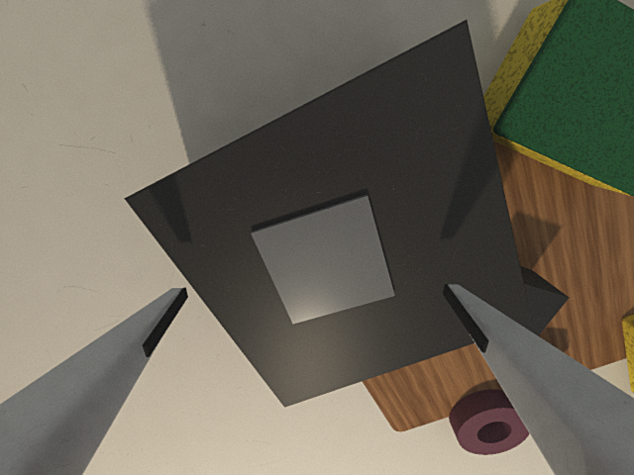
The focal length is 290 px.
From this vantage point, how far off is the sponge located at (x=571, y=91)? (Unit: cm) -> 14.5 cm.
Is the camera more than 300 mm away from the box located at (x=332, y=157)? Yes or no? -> No.
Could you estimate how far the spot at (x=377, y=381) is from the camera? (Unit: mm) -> 274 mm.
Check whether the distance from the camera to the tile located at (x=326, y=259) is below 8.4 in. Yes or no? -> Yes.
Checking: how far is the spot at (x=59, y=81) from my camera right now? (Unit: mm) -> 172 mm.
